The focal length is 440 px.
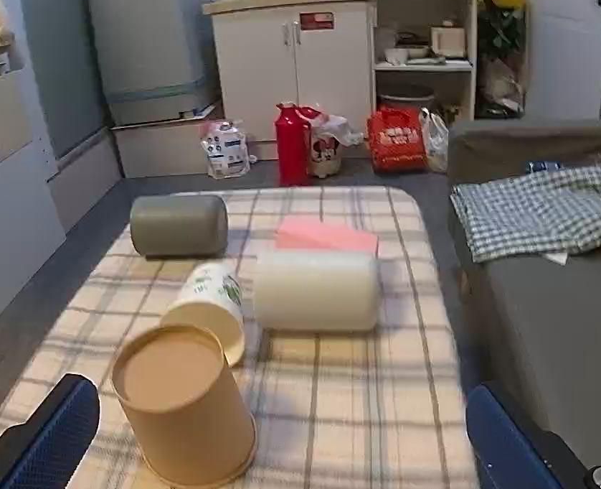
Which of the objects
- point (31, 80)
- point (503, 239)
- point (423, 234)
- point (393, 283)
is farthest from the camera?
point (31, 80)

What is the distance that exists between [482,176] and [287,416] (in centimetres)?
94.9

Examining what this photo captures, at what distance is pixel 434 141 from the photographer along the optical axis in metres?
1.822

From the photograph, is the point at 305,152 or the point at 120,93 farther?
the point at 120,93

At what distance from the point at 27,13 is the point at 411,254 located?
1729 mm

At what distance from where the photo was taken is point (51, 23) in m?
1.488

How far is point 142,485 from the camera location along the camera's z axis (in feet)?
0.867

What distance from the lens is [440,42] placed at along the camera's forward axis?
6.152ft

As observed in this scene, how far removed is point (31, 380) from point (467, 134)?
1.053 metres

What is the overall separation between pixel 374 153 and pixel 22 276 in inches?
59.72

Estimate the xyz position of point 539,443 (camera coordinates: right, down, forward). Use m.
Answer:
(0.049, 0.040, 0.075)

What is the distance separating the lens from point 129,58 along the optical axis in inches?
71.68

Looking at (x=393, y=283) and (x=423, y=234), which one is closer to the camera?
(x=393, y=283)

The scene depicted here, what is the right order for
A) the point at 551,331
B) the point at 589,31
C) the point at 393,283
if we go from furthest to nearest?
the point at 589,31, the point at 551,331, the point at 393,283

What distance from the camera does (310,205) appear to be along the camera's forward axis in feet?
1.959

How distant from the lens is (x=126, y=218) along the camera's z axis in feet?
5.736

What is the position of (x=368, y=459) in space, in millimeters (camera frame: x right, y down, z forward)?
(48, 147, 277)

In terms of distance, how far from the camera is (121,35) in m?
1.756

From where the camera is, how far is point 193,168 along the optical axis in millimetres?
2090

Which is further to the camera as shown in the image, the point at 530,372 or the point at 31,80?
the point at 31,80

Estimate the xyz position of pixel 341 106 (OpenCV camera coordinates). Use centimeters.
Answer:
(18.8, -63.1, 195.8)

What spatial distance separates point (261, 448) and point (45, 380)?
8.55 inches

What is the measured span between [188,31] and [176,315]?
1803 millimetres
